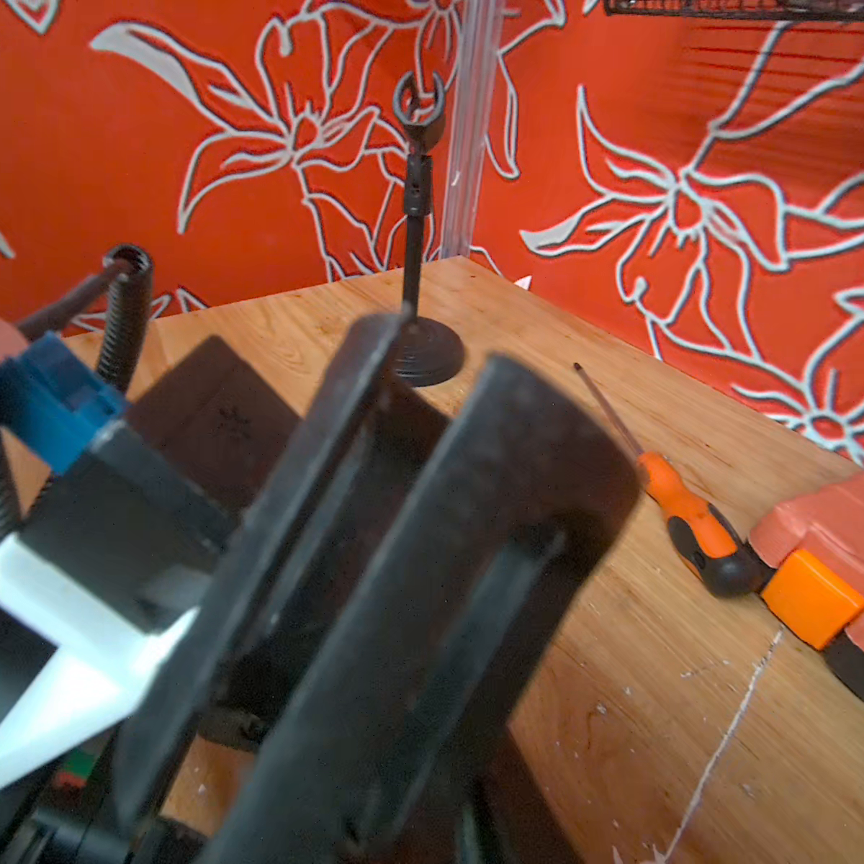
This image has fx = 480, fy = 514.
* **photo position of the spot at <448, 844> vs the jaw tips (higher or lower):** lower
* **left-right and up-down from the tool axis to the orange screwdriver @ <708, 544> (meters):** right by 0.187; down by 0.100
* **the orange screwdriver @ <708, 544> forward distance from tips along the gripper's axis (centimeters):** 16.4
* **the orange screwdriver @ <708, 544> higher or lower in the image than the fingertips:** higher
